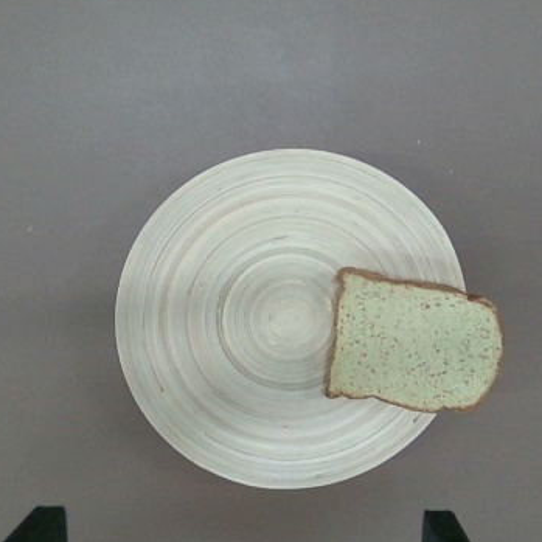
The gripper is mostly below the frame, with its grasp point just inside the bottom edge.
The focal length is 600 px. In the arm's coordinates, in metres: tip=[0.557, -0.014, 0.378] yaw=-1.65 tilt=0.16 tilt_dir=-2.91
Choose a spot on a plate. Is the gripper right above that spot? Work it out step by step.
Plate: pixel (227, 283)
Spot straight below the gripper: (253, 266)
Offset right in the picture ≈ -0.023 m
Offset up in the picture ≈ -0.014 m
Picture right, in the arm's axes = (cos(yaw), sin(yaw)) = (cos(-1.65), sin(-1.65)) = (-0.079, -0.997)
Picture up, in the arm's axes = (-sin(yaw), cos(yaw)) = (0.997, -0.079)
Move = offset right * picture right + offset up * picture up = -0.023 * (-0.079, -0.997) + (-0.014) * (0.997, -0.079) = (-0.012, 0.024) m
Target = tip + move = (0.557, -0.014) + (-0.012, 0.024) = (0.545, 0.010) m
Length of the move = sqrt((-0.012)^2 + 0.024^2) = 0.027 m
Lined up (within 0.02 m)? 0.027 >= 0.02, so no
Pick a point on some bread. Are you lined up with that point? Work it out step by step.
Bread: pixel (416, 345)
Spot straight below the gripper: (253, 266)
Offset right in the picture ≈ 0.136 m
Offset up in the picture ≈ -0.064 m
Picture right, in the arm's axes = (cos(yaw), sin(yaw)) = (cos(-1.65), sin(-1.65)) = (-0.079, -0.997)
Picture up, in the arm's axes = (-sin(yaw), cos(yaw)) = (0.997, -0.079)
Move = offset right * picture right + offset up * picture up = 0.136 * (-0.079, -0.997) + (-0.064) * (0.997, -0.079) = (-0.075, -0.131) m
Target = tip + move = (0.557, -0.014) + (-0.075, -0.131) = (0.482, -0.145) m
Length of the move = sqrt((-0.075)^2 + (-0.131)^2) = 0.151 m
Lined up (within 0.02 m)? 0.151 >= 0.02, so no
